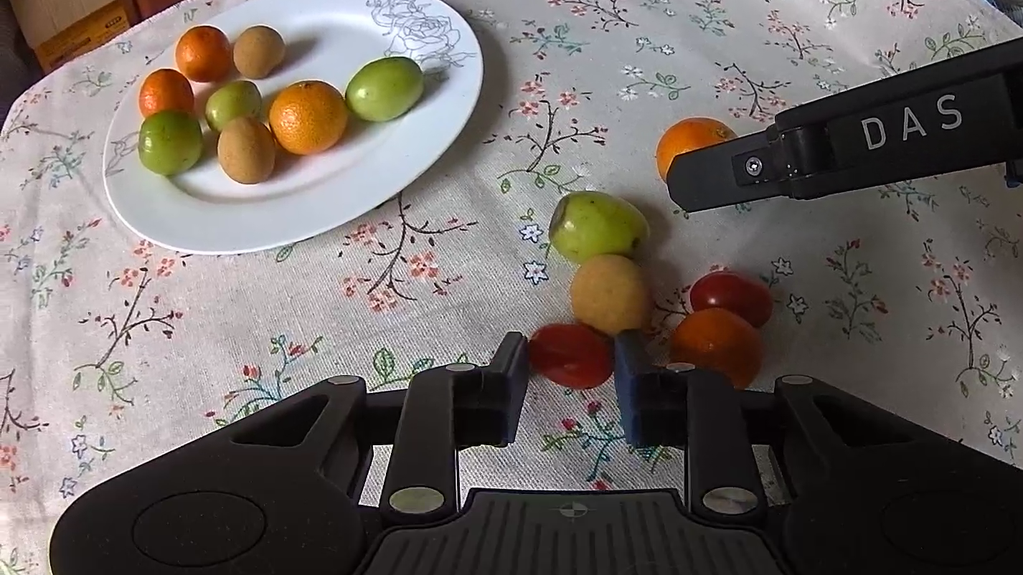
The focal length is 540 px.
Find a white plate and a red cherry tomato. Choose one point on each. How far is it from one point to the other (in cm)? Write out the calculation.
White plate: pixel (332, 26), depth: about 28.1 cm
Red cherry tomato: pixel (572, 355), depth: about 16.0 cm
Difference across the image: about 21.2 cm
Depth difference = 28.1 - 16.0 = 12.1 cm
Distance = sqrt(difference across the image^2 + depth difference^2) = sqrt(21.2^2 + 12.1^2) = 24.4 cm
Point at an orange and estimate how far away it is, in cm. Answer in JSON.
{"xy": [308, 113], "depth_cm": 20.0}
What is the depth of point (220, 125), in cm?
20.6
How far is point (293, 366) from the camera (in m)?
0.160
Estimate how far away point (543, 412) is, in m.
0.164
